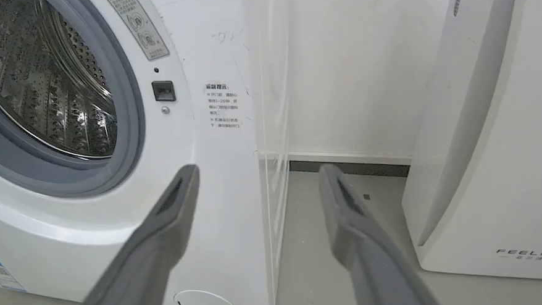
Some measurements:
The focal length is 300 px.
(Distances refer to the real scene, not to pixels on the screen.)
pixel [217, 228] to pixel [246, 198] dist ... 0.07 meters.
pixel [463, 148] observed depth ... 0.52 meters.
depth of pixel [241, 267] ... 0.44 meters.
pixel [362, 27] depth estimate ... 0.72 meters.
